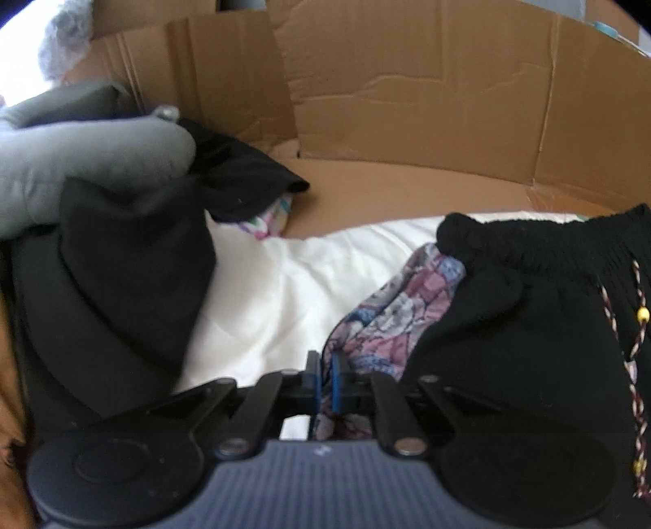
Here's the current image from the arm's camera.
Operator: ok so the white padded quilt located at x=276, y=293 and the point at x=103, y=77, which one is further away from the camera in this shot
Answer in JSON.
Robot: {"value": "point at x=103, y=77"}
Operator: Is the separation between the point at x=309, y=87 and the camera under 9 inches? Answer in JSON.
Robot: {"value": false}
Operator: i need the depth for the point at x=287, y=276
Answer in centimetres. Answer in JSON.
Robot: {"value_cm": 19.9}
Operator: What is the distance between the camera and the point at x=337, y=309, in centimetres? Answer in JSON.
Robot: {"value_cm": 18.6}
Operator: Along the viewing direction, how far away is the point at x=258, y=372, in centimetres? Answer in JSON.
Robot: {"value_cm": 16.7}
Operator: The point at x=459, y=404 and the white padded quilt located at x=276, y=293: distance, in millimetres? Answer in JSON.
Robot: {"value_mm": 138}
